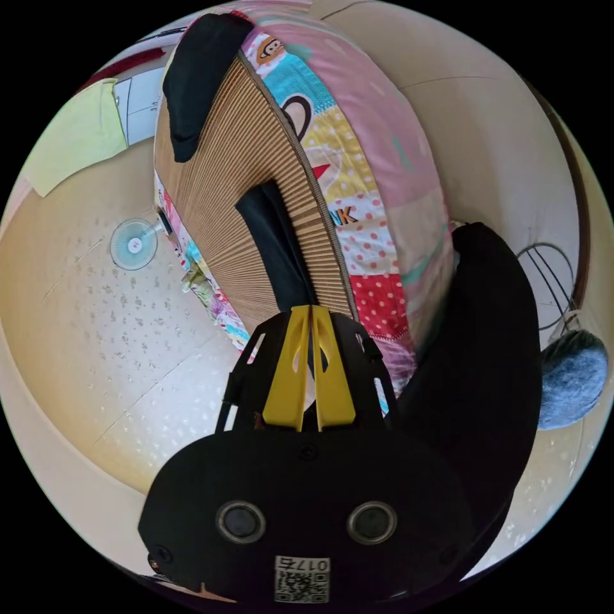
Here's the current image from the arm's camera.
(1) Identify whichever of the pants at pixel x=272, y=239 and the spot at pixel x=394, y=197 lies farther from the camera.
Solution: The pants at pixel x=272, y=239.
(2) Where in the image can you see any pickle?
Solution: I can't find the pickle in this picture.
(3) Tell me if the spot at pixel x=142, y=306 is nearer to the camera than 600 millimetres.
Solution: No.
(4) Let me know the depth of the spot at pixel x=378, y=163.
Solution: 177 millimetres.
